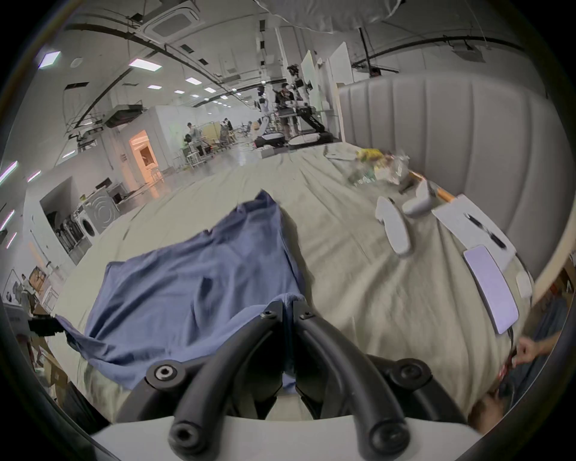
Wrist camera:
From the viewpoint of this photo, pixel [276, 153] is 3252 mm away.
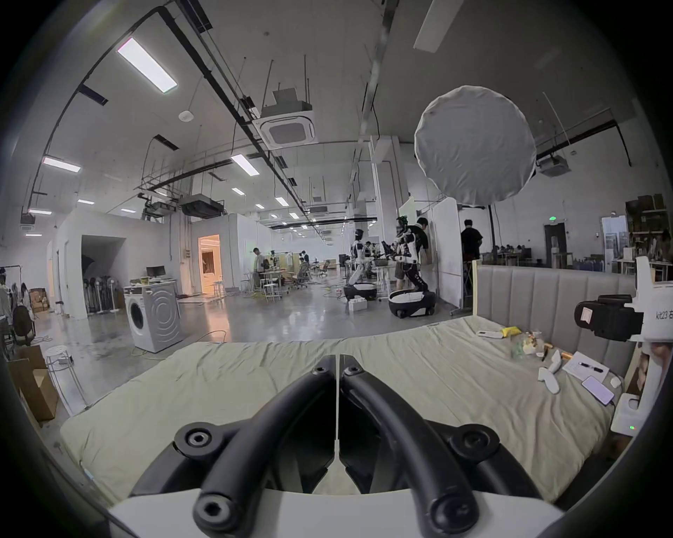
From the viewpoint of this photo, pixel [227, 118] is 3878 mm away.
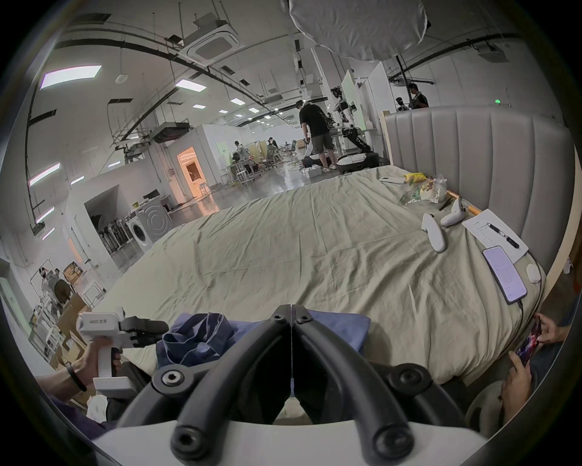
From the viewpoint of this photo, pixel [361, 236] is 476 mm away.
